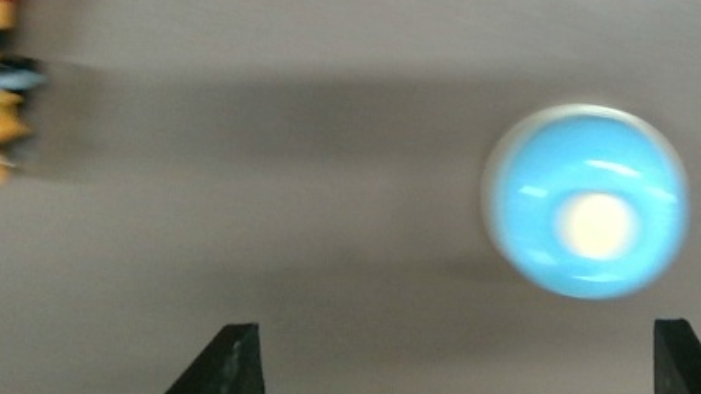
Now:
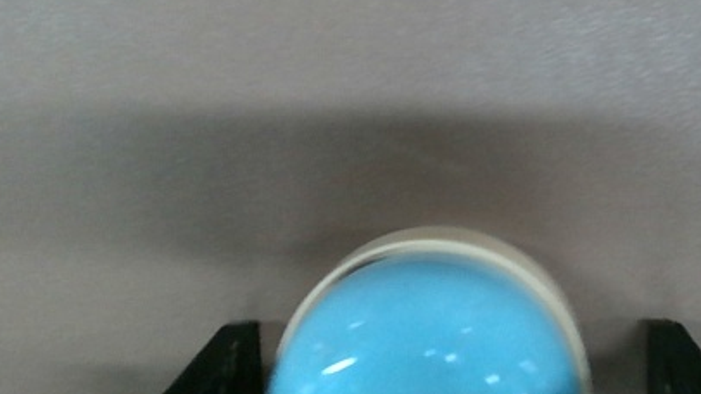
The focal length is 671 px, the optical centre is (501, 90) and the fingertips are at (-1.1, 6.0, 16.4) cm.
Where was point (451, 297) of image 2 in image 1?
[602, 132]
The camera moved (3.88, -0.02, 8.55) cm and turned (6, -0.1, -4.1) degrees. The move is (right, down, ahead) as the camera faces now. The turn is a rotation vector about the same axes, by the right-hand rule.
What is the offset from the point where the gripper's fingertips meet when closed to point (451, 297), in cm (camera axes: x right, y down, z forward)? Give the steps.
Same point in image 1: (602, 132)
Lens distortion: small
With the camera's turn undone = (602, 132) rotated by (-6, 0.1, 4.1) degrees = (599, 211)
Parallax in x = 599 - 451 = 148 px
Pixels from centre = 599 - 501 = 98 px
Depth = (focal length · move right - pixels from centre · move ahead) / parallax = (671 · 3.88 - 98 · 8.55) / 148 = (2603.48 - 837.9) / 148 = 1765.58 / 148 = 11.9 cm
Right of the camera = (x - centre x) · depth / focal length = (451 - 501) · 11.9 / 671 = -0.9 cm
Down from the camera = (y - centre y) · depth / focal length = (297 - 90) · 11.9 / 671 = 3.7 cm
Offset = (right, down, depth) - fingertips = (-0.9, 3.7, 11.9) - (-1.1, 6.0, 16.4) = (0.2, -2.3, -4.5) cm
Would closing now pinch that exact spot? no
